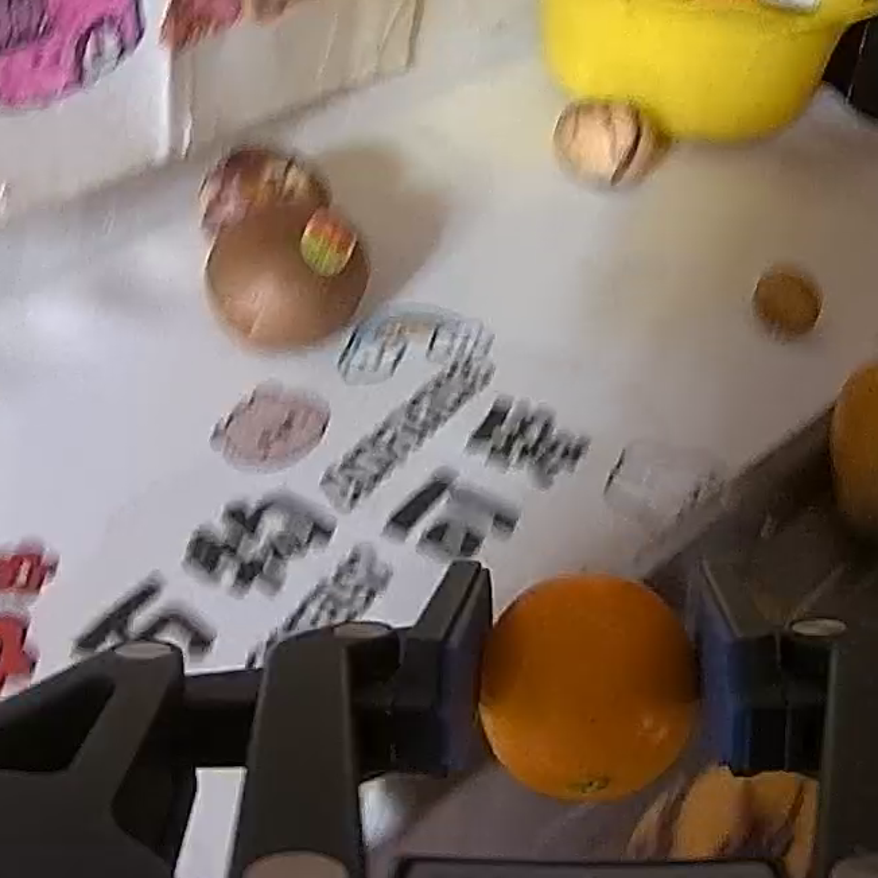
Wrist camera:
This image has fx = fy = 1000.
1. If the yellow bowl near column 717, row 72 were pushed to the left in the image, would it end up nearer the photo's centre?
yes
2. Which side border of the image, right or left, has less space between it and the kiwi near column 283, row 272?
left
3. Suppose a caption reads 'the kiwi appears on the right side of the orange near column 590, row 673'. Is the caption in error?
yes
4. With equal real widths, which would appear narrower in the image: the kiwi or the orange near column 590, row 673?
the kiwi
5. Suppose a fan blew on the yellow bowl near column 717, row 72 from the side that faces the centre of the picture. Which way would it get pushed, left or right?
right
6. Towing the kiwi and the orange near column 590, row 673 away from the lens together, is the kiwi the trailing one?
no
